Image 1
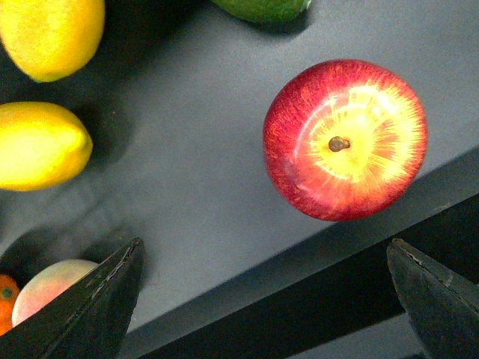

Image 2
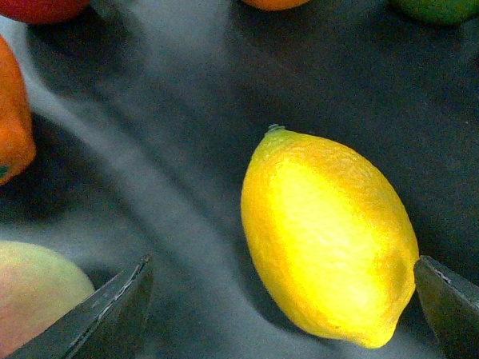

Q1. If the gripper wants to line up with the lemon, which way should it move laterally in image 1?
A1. left

